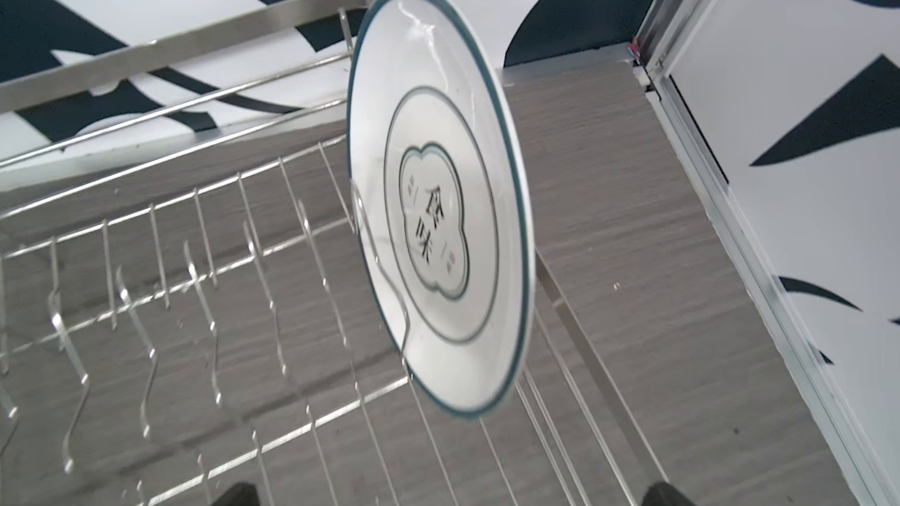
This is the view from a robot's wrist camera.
Input: Turn this picture through a half turn: is the dish rack near x=158, y=352 then on the right or left of it?
Output: right
Input: Imagine wiping the image blank with a sideways stroke beginning at the right border. Does the dish rack near x=158, y=352 vanish ahead of the centre point?
Output: no
